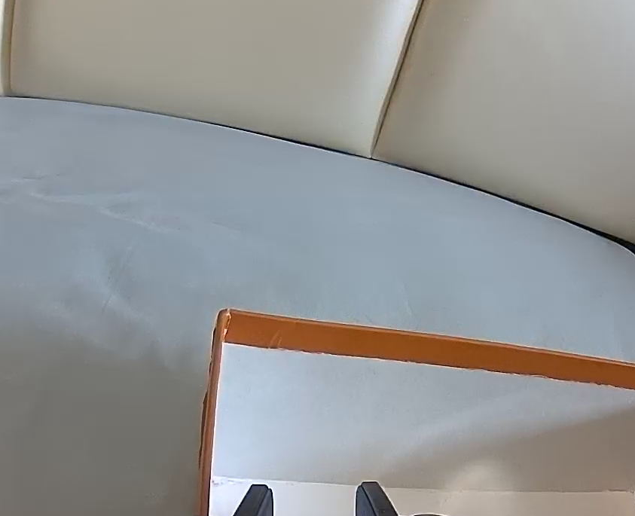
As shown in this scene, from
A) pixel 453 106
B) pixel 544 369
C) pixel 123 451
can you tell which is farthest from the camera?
pixel 453 106

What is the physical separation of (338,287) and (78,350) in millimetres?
190

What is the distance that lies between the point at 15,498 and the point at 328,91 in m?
0.491

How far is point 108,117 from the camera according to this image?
1.850 ft

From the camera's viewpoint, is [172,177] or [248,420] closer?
[248,420]

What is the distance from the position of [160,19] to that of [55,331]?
1.215 feet

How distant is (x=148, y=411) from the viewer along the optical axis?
0.916 feet

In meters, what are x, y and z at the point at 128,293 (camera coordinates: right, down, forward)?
(-0.123, 0.020, 0.351)

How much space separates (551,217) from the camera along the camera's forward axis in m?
0.651

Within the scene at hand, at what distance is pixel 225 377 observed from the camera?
0.706ft

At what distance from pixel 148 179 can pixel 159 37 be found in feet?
0.594

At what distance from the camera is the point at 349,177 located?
57.4 cm

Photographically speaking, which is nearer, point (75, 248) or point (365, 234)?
point (75, 248)

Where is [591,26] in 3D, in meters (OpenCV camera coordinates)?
(0.290, -0.264, 0.524)

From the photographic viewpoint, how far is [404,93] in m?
0.586

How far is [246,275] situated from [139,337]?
0.099 meters

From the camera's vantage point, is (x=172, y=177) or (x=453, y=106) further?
(x=453, y=106)

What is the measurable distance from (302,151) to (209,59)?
0.142 meters

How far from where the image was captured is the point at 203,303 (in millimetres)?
360

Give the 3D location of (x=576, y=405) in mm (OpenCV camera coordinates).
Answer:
(126, 67, 245)

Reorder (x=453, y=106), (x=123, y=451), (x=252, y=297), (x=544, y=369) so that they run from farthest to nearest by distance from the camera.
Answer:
(x=453, y=106) > (x=252, y=297) > (x=123, y=451) > (x=544, y=369)

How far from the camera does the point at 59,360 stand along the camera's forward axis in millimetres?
291

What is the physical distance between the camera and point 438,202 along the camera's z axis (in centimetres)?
58.3
